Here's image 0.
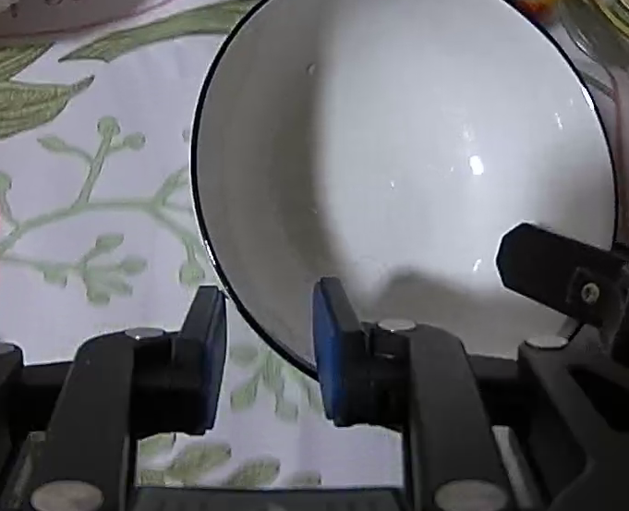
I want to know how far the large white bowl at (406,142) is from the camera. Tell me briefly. 0.212 metres, roughly.
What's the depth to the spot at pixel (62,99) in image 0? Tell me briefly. The depth is 0.264 metres.
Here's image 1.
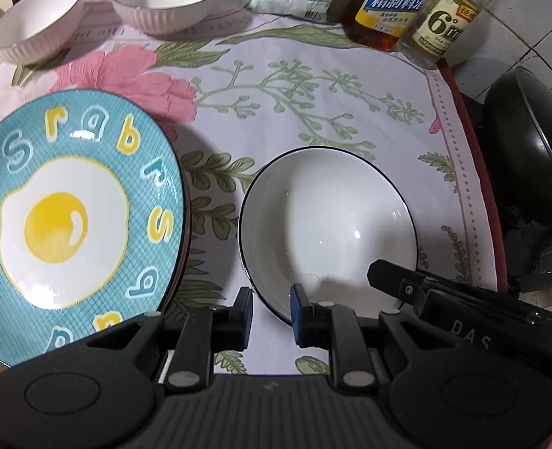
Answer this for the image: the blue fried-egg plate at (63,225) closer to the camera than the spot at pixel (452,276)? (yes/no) Yes
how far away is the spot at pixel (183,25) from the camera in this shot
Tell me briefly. About 0.234 metres.
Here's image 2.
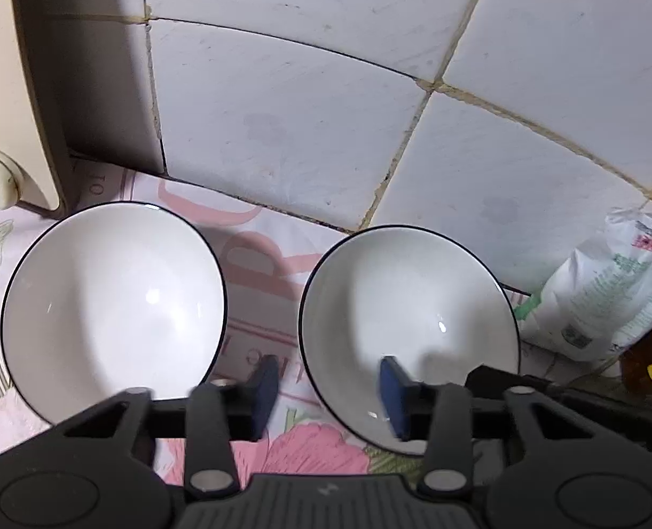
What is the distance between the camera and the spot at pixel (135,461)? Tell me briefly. Close to 0.060 metres.
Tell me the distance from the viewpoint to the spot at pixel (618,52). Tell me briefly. I'd say 0.120 metres.
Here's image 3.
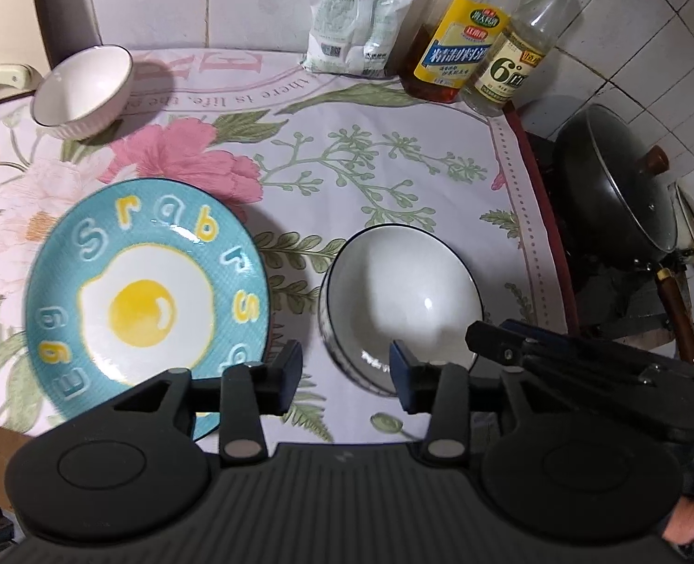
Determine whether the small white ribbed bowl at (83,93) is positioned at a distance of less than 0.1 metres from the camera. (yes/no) No
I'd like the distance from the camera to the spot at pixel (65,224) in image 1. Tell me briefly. The depth is 0.167 metres.
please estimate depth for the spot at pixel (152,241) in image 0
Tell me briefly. That's 0.263 metres.
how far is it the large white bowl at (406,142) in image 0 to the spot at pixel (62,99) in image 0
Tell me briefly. About 0.145 metres apart.
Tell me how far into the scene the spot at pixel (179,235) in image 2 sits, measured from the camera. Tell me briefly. Estimated at 0.189 metres.
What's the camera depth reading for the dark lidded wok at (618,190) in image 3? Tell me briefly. The camera is 0.314 metres from the dark lidded wok at (618,190) in image 3.
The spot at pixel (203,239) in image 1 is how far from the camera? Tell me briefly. I'd estimate 0.214 metres.
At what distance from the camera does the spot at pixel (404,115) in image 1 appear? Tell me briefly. The camera is 0.310 metres from the spot at pixel (404,115) in image 1.
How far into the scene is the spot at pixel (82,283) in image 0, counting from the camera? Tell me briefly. Around 0.251 metres.
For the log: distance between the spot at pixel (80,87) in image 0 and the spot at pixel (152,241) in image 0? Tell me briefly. roughly 0.072 metres
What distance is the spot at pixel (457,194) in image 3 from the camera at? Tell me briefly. 0.363 metres.
